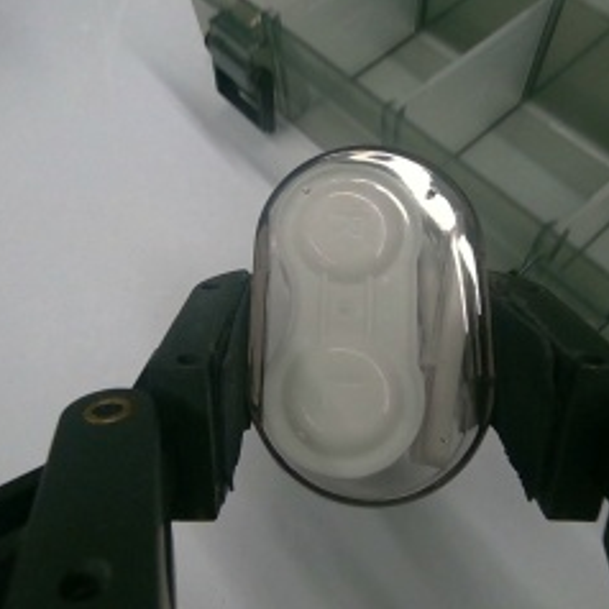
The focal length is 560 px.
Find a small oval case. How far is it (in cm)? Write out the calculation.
Location: (367, 323)
Endpoints: (371, 149), (371, 502)
Size in pixels = 502 - 149 = 353 px
Actual size ≈ 5.6 cm
Depth = focal length * actual size / size in pixels = 560 * 5.6 / 353 = 8.9 cm
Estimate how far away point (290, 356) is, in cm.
8.0
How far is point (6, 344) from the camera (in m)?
0.161
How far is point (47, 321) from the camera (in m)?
0.164
